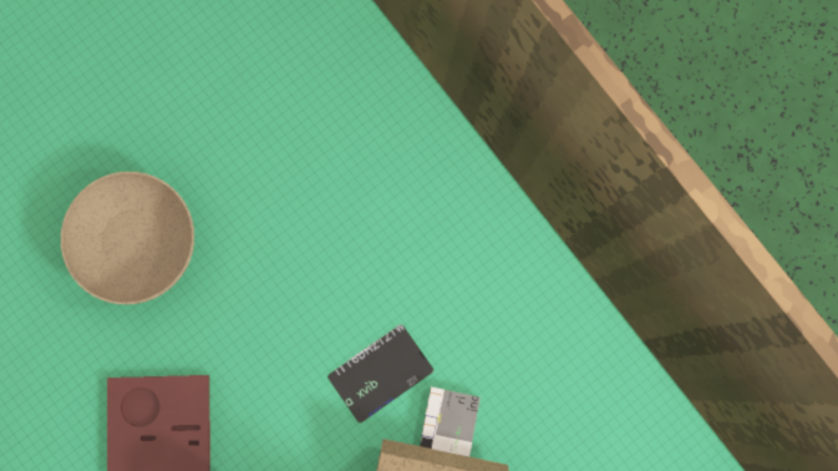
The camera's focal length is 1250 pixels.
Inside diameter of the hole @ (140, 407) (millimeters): 36
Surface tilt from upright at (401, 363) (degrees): 90
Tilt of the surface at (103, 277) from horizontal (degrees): 29
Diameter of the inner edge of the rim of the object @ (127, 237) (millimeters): 119
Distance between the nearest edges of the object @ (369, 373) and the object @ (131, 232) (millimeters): 163
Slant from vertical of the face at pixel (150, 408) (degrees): 90
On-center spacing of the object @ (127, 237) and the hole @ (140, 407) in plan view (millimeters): 154
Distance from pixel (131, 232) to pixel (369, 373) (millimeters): 260
